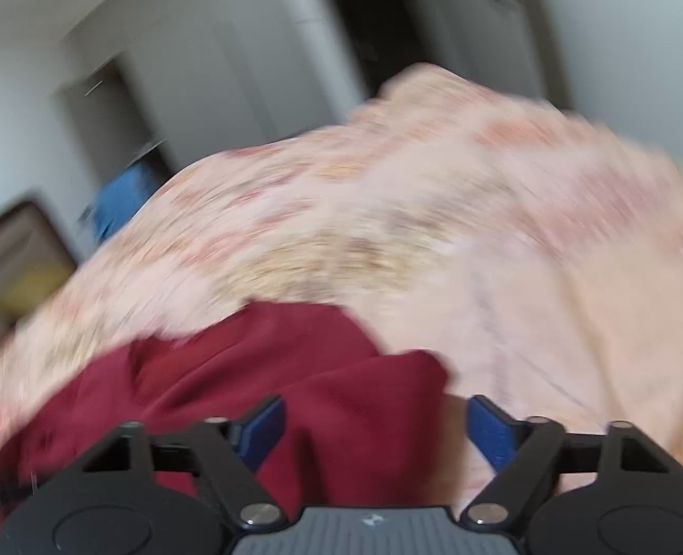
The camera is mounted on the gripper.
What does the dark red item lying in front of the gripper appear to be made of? It appears to be made of soft fabric.
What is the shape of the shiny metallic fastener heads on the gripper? The metallic fastener heads are round.
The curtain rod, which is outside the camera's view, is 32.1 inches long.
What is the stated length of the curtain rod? The curtain rod is stated to be 32.1 inches long.
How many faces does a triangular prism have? Five faces
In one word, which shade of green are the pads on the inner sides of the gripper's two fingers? Blue
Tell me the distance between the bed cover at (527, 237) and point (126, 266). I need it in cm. 95.1 cm.
